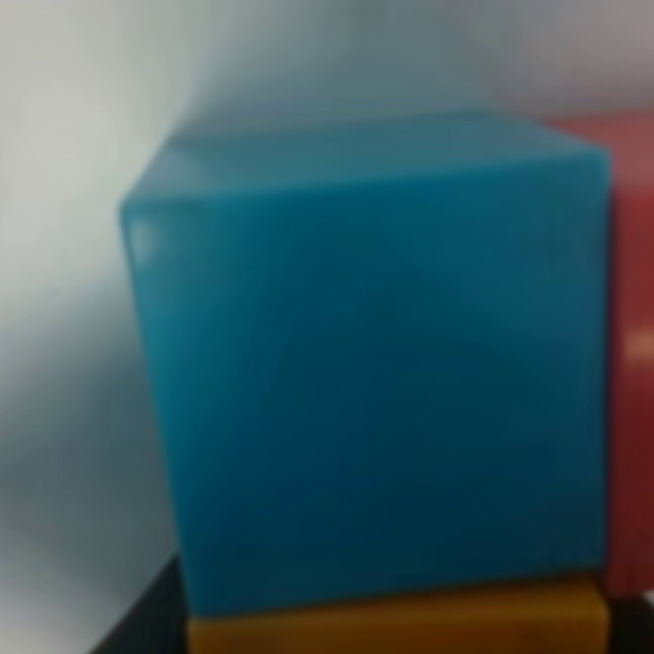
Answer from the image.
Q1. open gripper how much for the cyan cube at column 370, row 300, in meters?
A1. About 0.05 meters across.

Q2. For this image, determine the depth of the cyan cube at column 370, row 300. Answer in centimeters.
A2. The cyan cube at column 370, row 300 sits about 9 centimeters away.

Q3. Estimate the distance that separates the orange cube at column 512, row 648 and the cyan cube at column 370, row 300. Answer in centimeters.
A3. ~4 centimeters

